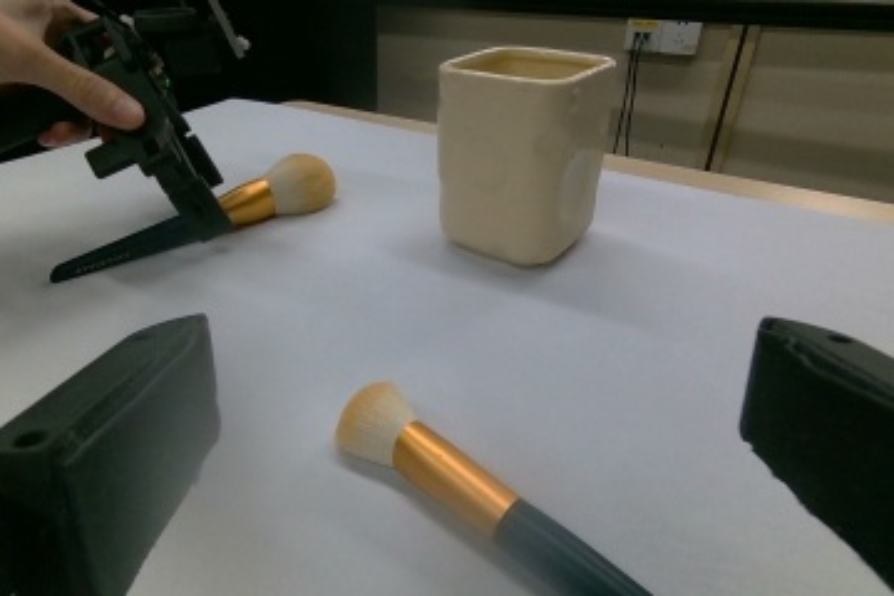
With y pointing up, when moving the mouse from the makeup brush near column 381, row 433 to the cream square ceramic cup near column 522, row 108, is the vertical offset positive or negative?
positive
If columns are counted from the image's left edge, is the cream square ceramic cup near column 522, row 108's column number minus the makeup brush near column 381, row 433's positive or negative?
positive
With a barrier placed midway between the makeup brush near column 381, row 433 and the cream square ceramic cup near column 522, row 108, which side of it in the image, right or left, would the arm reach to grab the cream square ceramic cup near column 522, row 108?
right
